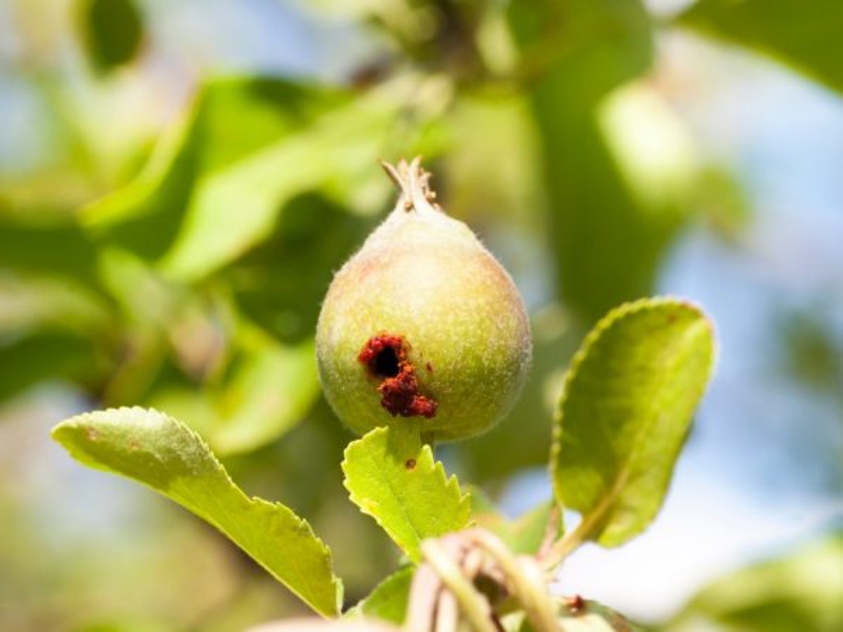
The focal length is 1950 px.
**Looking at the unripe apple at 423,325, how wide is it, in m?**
0.024 meters

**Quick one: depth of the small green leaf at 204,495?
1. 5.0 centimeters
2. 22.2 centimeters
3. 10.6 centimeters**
2. 22.2 centimeters

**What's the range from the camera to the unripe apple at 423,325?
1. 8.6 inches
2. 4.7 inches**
1. 8.6 inches

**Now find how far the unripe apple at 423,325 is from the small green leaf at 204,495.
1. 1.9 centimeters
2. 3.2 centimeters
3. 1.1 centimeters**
2. 3.2 centimeters

